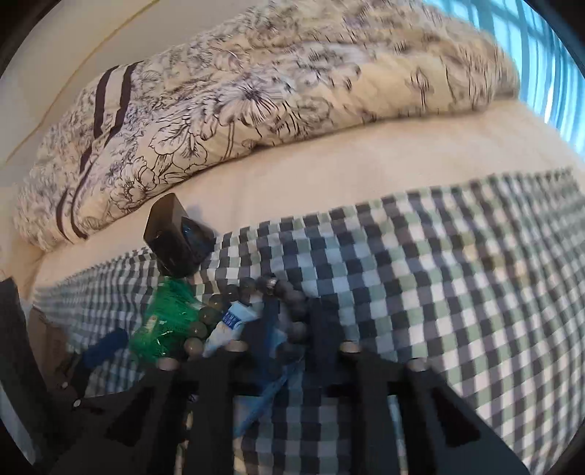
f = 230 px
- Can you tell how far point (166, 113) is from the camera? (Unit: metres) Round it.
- 0.27 m.
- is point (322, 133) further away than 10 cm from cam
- Yes.
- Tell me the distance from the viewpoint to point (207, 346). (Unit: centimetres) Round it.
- 11 cm.
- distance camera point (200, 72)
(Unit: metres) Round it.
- 0.37 m.
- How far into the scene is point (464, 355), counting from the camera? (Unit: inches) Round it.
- 3 in.
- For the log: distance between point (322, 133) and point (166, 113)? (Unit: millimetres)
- 251 mm.
